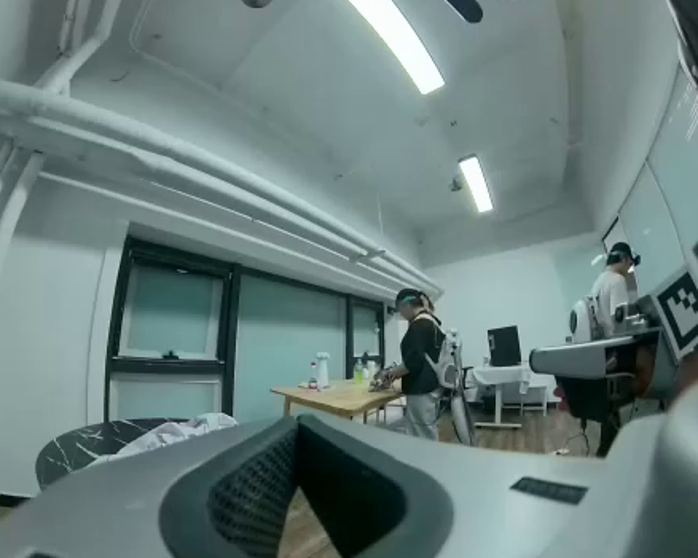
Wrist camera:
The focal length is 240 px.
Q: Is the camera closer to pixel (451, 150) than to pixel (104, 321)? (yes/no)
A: no
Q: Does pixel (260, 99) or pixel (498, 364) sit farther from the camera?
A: The farther one is pixel (498, 364).
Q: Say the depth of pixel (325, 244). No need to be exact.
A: Its depth is about 2.1 m.
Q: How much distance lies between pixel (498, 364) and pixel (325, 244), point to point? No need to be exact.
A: About 2.5 m, straight-line.
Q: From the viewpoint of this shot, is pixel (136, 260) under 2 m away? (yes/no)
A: yes
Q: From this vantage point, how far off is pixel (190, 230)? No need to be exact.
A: Estimated at 1.4 m.
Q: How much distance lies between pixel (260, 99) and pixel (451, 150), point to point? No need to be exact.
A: Roughly 2.2 m in a straight line.
